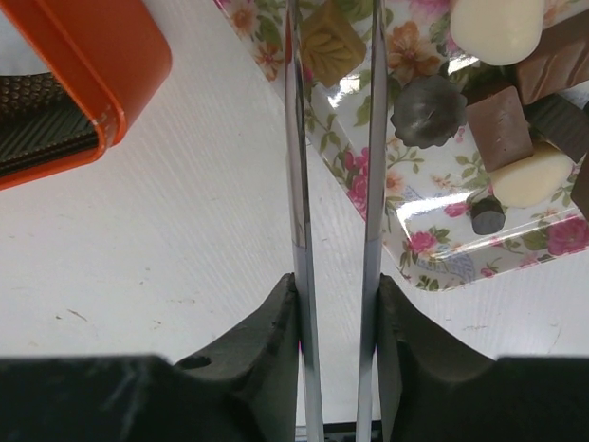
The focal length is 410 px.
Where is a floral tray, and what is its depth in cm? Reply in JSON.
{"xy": [445, 256], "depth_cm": 24.8}
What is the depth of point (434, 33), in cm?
15.6
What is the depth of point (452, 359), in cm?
7.3
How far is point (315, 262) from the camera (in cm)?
25.6
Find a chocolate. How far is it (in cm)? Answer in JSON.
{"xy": [568, 61], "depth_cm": 14.8}
